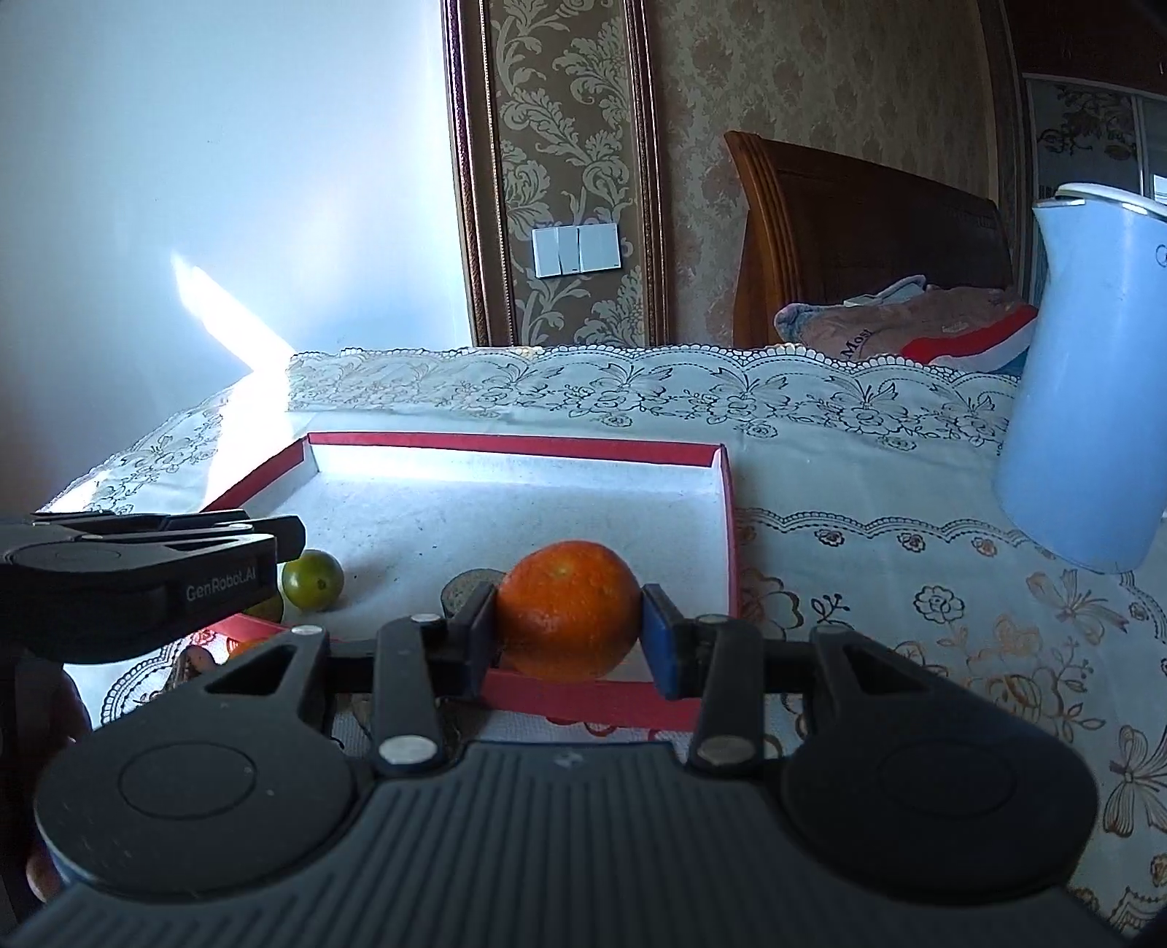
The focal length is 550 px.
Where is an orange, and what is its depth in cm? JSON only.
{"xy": [569, 600], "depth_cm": 12.7}
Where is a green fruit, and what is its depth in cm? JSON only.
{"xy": [313, 580], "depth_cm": 25.2}
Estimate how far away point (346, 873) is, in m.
0.036
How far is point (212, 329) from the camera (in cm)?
78.1
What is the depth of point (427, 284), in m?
0.900
